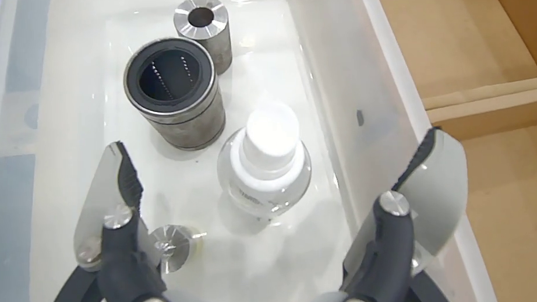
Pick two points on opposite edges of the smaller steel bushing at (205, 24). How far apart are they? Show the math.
Real span: about 4.6 cm
Edge pixels: (182, 2), (231, 48)
Apparent span = sqrt((231 - 182)^2 + (48 - 2)^2) = 67 px
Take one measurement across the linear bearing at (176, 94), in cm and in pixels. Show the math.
Real span: about 4.6 cm
Edge pixels: (133, 106), (218, 84)
Apparent span = sqrt((218 - 133)^2 + (106 - 84)^2) = 88 px
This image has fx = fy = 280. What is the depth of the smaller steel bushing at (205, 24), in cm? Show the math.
Depth = focal length * real span / apparent span = 280 * 4.6 / 67 = 19.2 cm
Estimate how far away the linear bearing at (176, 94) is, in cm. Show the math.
Depth = focal length * real span / apparent span = 280 * 4.6 / 88 = 14.6 cm
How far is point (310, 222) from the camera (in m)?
0.199
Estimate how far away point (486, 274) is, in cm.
10.1
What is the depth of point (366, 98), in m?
0.157
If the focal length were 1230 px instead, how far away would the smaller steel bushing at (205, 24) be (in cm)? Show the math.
Depth = focal length * real span / apparent span = 1230 * 4.6 / 67 = 84.4 cm
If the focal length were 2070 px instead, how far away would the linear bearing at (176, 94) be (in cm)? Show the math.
Depth = focal length * real span / apparent span = 2070 * 4.6 / 88 = 108.2 cm
